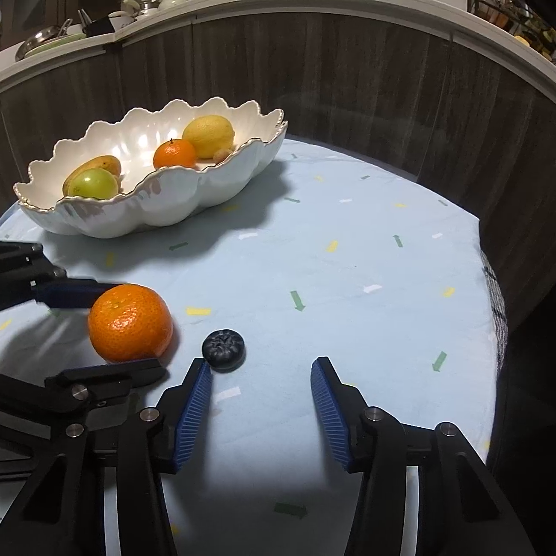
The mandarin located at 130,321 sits 11.1 cm from the camera.
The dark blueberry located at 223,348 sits 12.5 cm from the camera.
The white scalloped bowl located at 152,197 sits 14.2 cm from the camera.
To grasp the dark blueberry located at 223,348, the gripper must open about 2.1 cm.
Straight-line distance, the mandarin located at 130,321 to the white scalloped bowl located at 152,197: 7.8 cm.
